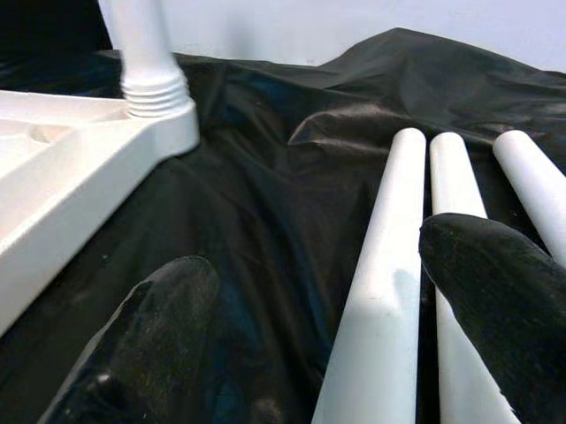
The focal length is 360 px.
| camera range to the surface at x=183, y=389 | 2.9 inches |
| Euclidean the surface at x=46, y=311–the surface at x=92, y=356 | 5.3 inches |
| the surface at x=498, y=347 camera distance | 2.8 inches |
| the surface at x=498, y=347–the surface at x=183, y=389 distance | 2.5 inches |
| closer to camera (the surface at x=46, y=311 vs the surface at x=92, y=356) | The surface at x=92, y=356 |
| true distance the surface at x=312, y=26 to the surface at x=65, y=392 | 19.6 inches |
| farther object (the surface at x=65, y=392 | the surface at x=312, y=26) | The surface at x=312, y=26 |
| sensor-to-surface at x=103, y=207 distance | 8.6 inches |
